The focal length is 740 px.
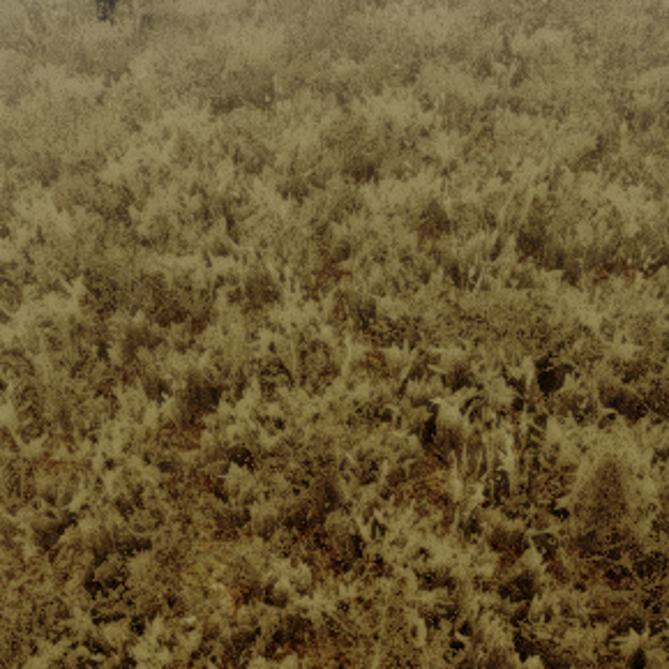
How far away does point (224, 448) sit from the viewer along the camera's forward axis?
3.80 meters

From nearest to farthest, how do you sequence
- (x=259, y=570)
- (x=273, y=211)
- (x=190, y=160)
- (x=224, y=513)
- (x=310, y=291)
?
(x=259, y=570) → (x=224, y=513) → (x=310, y=291) → (x=273, y=211) → (x=190, y=160)

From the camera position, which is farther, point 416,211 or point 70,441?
point 416,211

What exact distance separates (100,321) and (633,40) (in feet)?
15.8

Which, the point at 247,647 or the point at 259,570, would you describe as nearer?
the point at 247,647

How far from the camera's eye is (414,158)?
5.60 meters

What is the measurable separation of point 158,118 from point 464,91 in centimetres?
256

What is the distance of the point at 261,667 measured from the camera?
2.60m

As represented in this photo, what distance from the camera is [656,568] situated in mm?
3055

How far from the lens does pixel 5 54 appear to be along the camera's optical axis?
6.97m

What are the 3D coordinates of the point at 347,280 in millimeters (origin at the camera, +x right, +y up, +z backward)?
(46, 305, -4454)

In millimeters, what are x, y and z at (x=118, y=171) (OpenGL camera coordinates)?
(-1576, 1155, -5253)

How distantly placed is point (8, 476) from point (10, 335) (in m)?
0.86

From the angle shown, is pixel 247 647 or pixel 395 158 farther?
pixel 395 158

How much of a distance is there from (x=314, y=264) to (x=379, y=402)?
1.35m

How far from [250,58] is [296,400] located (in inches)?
162

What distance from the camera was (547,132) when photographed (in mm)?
5790

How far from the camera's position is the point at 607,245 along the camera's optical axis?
4886mm

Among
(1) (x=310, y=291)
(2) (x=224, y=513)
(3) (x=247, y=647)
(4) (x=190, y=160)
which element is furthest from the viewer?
(4) (x=190, y=160)

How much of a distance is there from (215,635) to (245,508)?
2.10ft

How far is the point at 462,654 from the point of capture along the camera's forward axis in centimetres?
279

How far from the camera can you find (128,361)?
14.6ft

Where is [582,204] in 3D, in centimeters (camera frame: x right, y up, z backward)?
(162, 85, -528)
